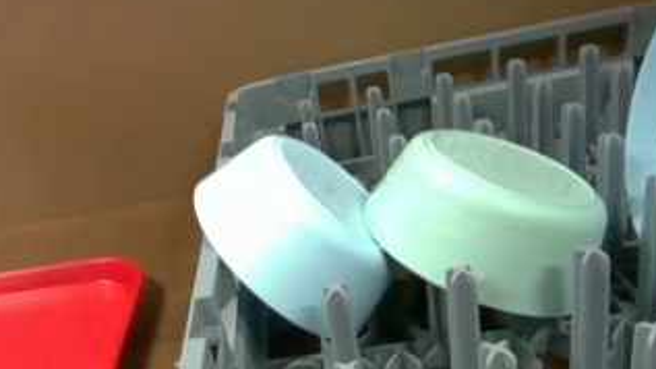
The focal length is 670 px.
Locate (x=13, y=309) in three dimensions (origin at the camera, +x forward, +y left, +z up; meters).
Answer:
(0.484, 0.243, -0.097)

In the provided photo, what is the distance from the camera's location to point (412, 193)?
32.9cm

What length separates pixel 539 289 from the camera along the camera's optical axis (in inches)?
12.38

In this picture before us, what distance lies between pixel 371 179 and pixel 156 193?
0.21 metres

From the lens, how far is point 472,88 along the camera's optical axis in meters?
0.58

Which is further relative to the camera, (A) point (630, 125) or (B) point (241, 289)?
(A) point (630, 125)

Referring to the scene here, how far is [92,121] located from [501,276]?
0.42 meters

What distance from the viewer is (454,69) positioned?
583 mm

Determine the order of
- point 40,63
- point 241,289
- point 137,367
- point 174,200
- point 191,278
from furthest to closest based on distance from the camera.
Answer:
point 174,200
point 40,63
point 191,278
point 137,367
point 241,289

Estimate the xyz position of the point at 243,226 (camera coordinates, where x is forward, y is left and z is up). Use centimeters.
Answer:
(31.7, 4.1, -2.0)

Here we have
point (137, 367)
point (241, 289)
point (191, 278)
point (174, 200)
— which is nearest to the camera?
point (241, 289)

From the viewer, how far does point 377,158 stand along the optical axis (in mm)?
577

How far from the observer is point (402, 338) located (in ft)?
1.25

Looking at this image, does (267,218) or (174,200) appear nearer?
(267,218)

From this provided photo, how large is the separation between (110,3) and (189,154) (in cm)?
15.1

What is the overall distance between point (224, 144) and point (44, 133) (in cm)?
24.4

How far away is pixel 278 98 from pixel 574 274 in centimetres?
33.1

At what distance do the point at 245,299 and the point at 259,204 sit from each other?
0.05 meters

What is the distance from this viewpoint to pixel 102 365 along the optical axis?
410 mm

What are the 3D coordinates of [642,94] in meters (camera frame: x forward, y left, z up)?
(0.412, -0.173, 0.050)

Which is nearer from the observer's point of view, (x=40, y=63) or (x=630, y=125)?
(x=630, y=125)

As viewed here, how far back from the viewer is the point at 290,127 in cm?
58.1

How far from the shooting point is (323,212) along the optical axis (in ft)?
1.04
